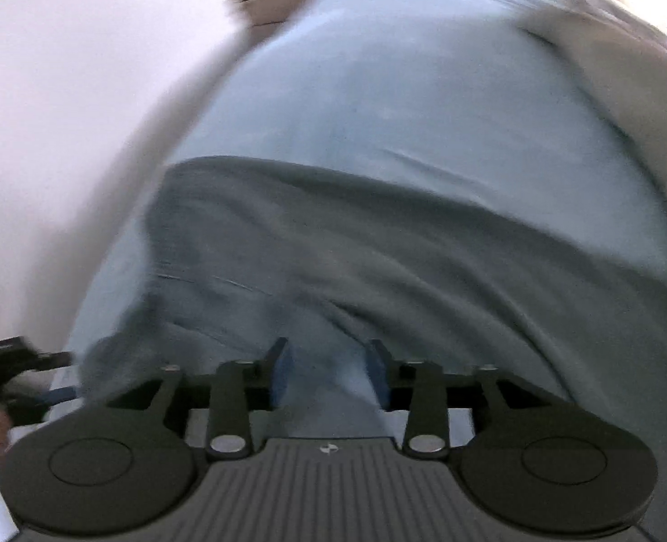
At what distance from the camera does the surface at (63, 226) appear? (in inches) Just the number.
26.2
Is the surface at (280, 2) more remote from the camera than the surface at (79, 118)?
yep
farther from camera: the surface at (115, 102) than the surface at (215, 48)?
nope
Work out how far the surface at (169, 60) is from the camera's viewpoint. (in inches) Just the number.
32.3
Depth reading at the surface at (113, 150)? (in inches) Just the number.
29.8
